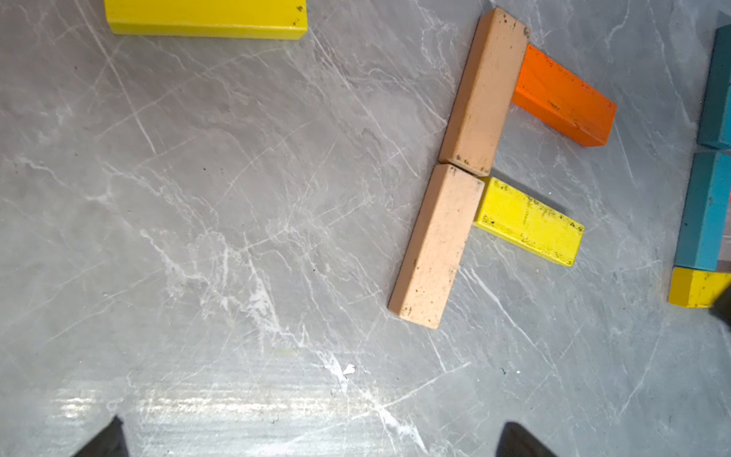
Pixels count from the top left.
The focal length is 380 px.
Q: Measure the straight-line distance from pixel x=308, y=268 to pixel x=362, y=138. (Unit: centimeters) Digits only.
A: 7.6
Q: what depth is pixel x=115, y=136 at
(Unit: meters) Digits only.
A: 0.162
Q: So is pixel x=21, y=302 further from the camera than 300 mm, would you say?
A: Nope
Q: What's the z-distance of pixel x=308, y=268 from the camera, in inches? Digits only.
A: 8.3
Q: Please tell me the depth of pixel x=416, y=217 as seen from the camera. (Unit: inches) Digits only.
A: 9.4
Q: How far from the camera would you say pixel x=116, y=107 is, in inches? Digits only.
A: 6.3
